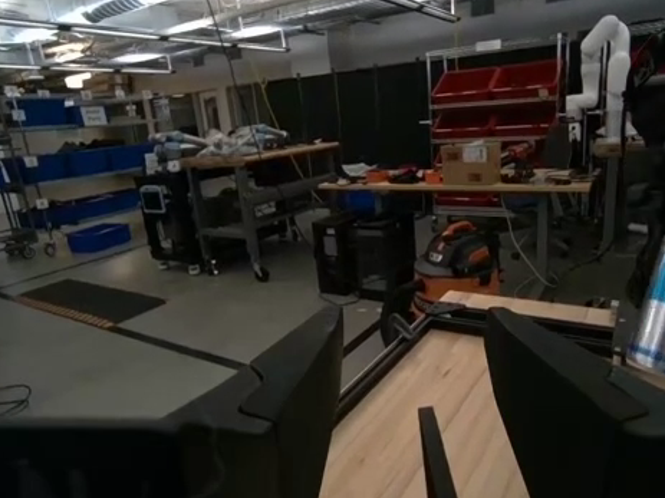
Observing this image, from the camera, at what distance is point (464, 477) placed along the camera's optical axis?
0.49m

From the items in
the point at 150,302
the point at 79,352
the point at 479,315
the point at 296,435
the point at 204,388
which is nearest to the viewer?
the point at 296,435

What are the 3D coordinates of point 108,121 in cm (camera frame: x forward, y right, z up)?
(539.3, -247.3, 142.1)

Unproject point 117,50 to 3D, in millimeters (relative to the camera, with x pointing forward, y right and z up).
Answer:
(5648, -2498, 2315)

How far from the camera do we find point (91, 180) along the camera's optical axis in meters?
5.14

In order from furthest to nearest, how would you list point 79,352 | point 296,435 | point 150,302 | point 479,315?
1. point 150,302
2. point 79,352
3. point 479,315
4. point 296,435

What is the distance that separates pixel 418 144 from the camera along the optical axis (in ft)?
14.01

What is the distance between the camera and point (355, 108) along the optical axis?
182.58 inches

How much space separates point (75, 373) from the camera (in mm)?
2528

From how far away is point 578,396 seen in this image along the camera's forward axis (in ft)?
0.22

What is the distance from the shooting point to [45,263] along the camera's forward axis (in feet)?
15.55

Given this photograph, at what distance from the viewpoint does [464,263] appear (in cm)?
220.3

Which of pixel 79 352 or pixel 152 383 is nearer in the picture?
pixel 152 383

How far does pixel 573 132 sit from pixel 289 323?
6.364 feet

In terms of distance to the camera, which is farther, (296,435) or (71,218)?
(71,218)

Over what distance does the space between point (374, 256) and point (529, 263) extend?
1.07m

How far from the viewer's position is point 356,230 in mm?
2990

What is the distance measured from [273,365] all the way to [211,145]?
3.75 m

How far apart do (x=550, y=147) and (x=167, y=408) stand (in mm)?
2508

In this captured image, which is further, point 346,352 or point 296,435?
point 346,352

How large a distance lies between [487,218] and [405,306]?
1485 mm

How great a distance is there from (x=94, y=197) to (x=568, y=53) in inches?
186.66

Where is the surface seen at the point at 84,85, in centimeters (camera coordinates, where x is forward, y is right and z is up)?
(559.7, -283.9, 188.3)
